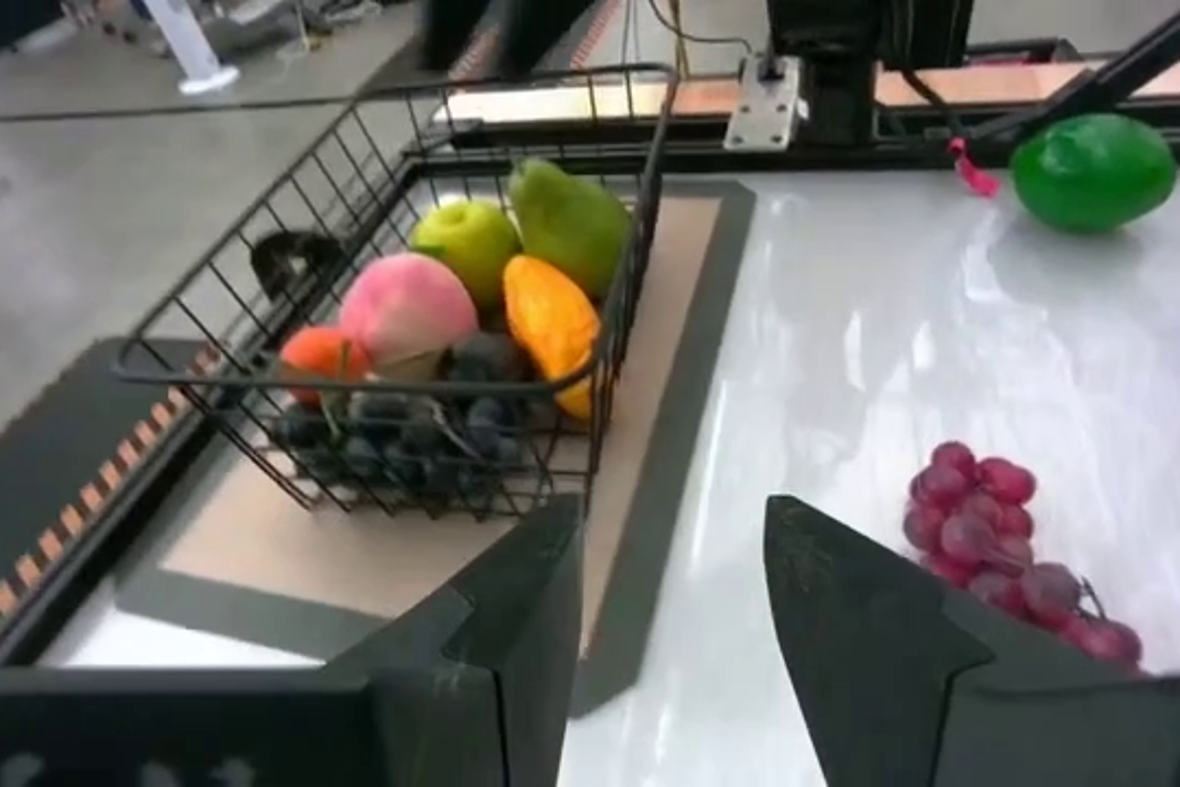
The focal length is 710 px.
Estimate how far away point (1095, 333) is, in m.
0.39
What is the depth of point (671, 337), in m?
0.44
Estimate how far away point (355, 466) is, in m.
0.34
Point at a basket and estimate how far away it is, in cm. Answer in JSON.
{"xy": [438, 447], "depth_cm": 33.8}
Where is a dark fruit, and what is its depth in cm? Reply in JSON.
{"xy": [1010, 484], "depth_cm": 29.2}
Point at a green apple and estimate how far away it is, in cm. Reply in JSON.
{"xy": [466, 237], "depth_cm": 44.3}
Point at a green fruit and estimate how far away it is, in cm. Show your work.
Position in the image: (1093, 167)
Edge pixels: (1076, 119), (1113, 229)
Size in pixels = sqrt((1113 - 1076)^2 + (229 - 119)^2) = 116 px
True size ≈ 7.0 cm
Depth = focal length * true size / size in pixels = 710 * 7.0 / 116 = 42.8 cm
